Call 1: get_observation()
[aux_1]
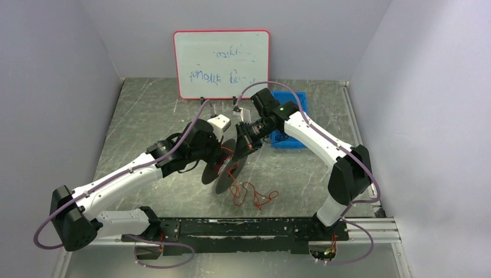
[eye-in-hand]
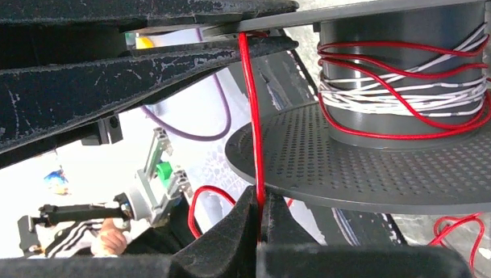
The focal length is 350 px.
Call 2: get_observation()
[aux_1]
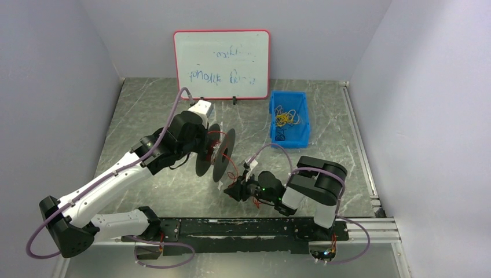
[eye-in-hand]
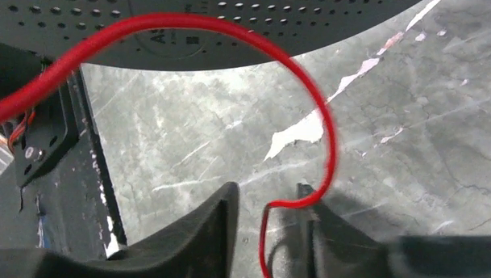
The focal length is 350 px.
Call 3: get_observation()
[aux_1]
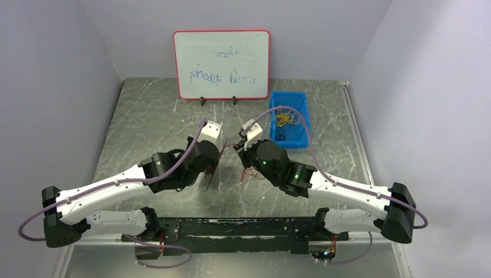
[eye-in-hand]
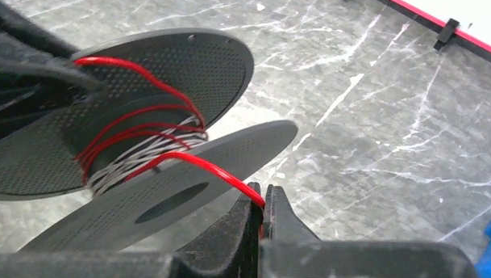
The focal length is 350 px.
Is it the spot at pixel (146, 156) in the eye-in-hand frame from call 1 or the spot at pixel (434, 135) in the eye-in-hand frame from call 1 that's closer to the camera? spot at pixel (434, 135) in the eye-in-hand frame from call 1
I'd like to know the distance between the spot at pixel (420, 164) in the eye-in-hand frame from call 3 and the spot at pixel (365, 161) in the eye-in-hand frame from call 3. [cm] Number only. 6.4
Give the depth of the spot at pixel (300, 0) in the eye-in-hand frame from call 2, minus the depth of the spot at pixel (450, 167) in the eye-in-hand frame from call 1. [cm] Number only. -3.6
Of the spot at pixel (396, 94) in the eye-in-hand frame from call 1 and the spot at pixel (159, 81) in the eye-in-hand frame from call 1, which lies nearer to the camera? spot at pixel (159, 81) in the eye-in-hand frame from call 1
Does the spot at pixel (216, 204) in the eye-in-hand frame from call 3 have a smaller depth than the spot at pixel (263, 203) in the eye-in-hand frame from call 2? no
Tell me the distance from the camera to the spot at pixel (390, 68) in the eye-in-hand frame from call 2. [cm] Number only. 15.6
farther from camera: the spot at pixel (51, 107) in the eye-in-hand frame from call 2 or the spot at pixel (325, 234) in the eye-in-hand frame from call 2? spot at pixel (51, 107) in the eye-in-hand frame from call 2
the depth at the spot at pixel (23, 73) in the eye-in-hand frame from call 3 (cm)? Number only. 13.1
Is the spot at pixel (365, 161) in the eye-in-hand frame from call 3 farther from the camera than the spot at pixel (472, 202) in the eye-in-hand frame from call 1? yes
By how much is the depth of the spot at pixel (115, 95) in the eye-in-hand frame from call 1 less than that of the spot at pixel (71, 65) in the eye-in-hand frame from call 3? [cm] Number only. 4.6
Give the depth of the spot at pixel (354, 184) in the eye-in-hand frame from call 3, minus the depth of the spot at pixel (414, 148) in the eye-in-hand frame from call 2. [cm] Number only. 24.2
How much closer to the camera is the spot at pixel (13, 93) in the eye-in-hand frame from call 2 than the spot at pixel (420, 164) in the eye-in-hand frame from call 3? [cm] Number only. 6.4
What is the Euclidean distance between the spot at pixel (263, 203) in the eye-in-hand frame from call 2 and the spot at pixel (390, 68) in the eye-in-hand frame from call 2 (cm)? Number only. 8.7
